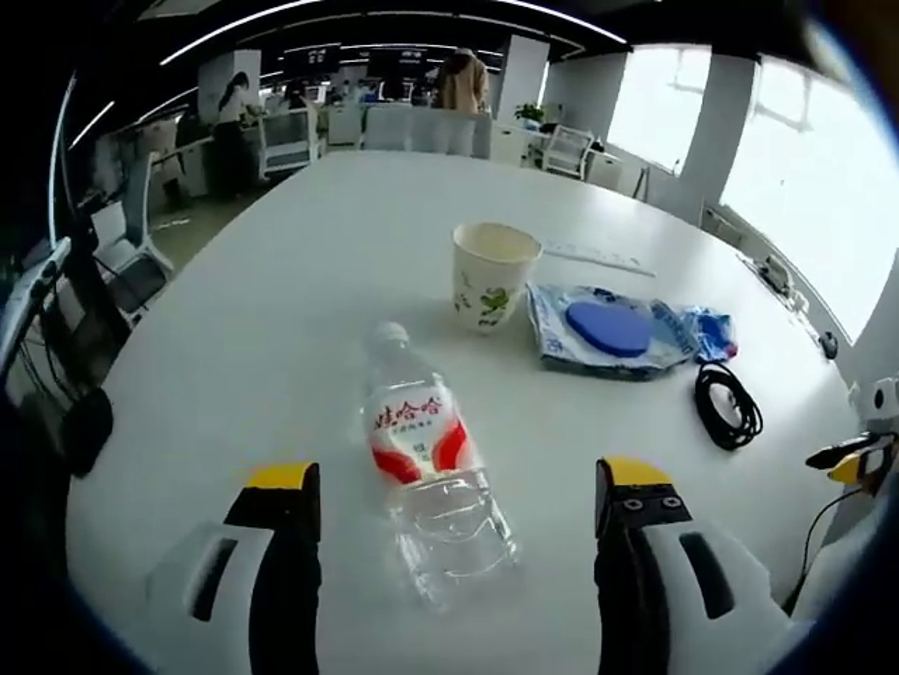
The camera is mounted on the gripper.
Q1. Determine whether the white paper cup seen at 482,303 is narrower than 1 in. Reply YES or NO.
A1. NO

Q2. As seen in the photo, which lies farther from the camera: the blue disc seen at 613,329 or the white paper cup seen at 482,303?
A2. The more distant is the blue disc.

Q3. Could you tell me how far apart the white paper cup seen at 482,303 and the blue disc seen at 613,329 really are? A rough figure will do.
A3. Around 15 cm.

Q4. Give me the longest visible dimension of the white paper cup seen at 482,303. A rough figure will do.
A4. 9 cm.

